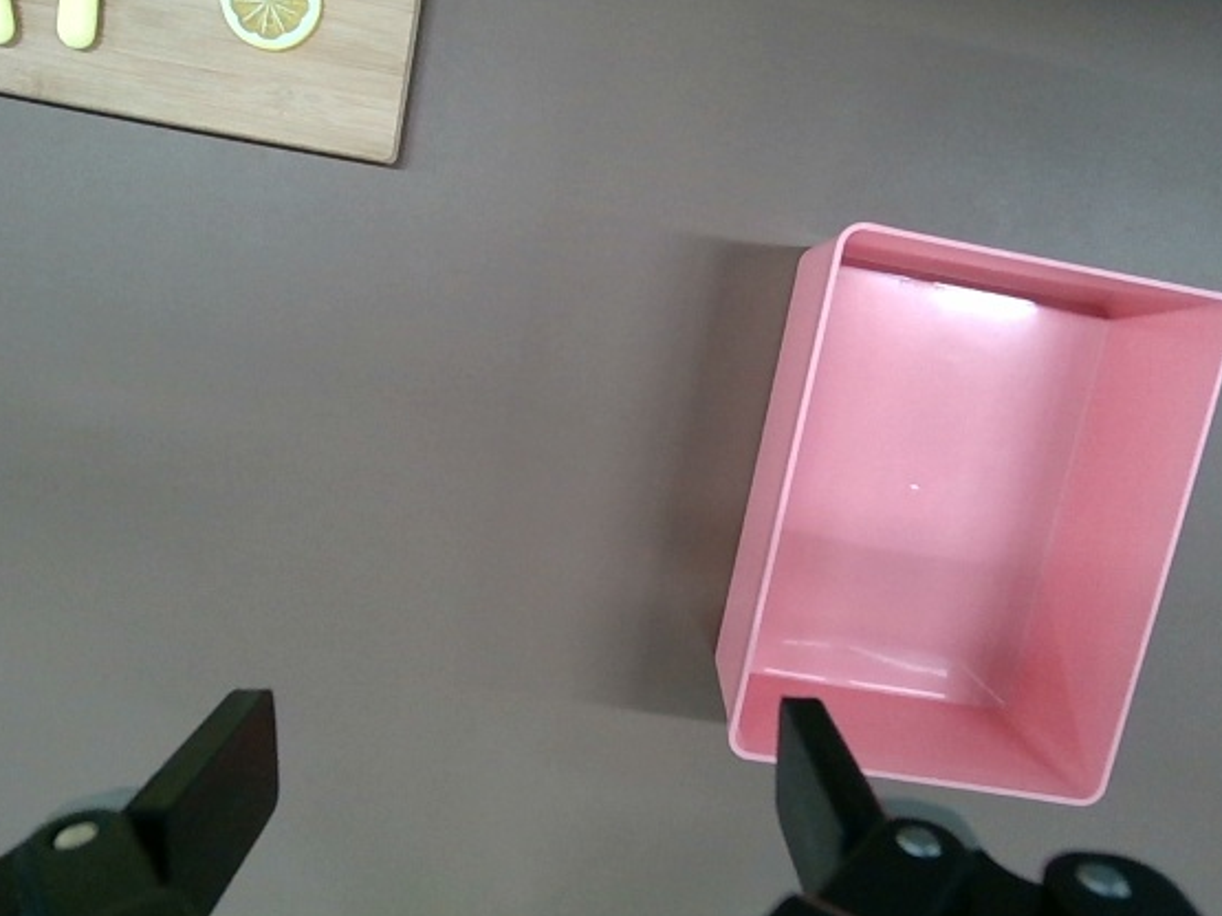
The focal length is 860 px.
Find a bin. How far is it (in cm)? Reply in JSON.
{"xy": [773, 511], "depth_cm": 50.7}
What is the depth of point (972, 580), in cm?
61.1
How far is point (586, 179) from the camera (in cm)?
55.9
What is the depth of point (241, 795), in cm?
13.4
